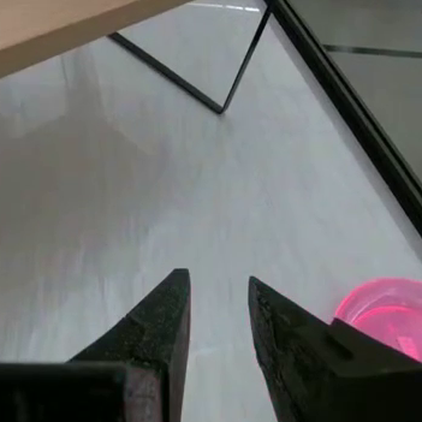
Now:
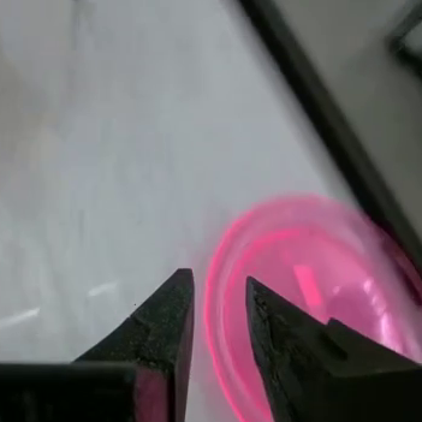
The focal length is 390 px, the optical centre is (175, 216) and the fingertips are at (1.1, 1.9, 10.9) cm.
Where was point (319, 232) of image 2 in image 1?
[419, 310]
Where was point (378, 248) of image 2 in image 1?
out of view
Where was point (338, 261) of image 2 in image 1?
out of view
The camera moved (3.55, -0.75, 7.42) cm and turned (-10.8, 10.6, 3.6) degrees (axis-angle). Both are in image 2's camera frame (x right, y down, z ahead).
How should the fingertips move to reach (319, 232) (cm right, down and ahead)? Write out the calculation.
Same point in image 1: (419, 310)
Lens distortion: small, but the point shifts too little to triangulate reliably
Depth by eye ≈ 24.5 cm
Right of the camera = (x − centre x) × depth ÷ focal length = (319 − 175) × 24.5 ÷ 390 = 9.0 cm
Down from the camera = (y − centre y) × depth ÷ focal length = (232 − 216) × 24.5 ÷ 390 = 1.0 cm
Offset = (right, down, depth) − fingertips = (9.0, 1.0, 24.5) − (1.1, 1.9, 10.9) = (7.9, -0.9, 13.6) cm
Is that point where the fingertips would close? no
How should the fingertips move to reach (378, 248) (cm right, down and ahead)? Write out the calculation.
Same point in image 1: out of view, so can't triangulate
Depth by eye ≈ 25.5 cm
Right of the camera = (x − centre x) × depth ÷ focal length = (378 − 175) × 25.5 ÷ 390 = 13.3 cm
Down from the camera = (y − centre y) × depth ÷ focal length = (248 − 216) × 25.5 ÷ 390 = 2.1 cm
Offset = (right, down, depth) − fingertips = (13.3, 2.1, 25.5) − (1.1, 1.9, 10.9) = (12.2, 0.2, 14.6) cm
Is that point where the fingertips would close? no
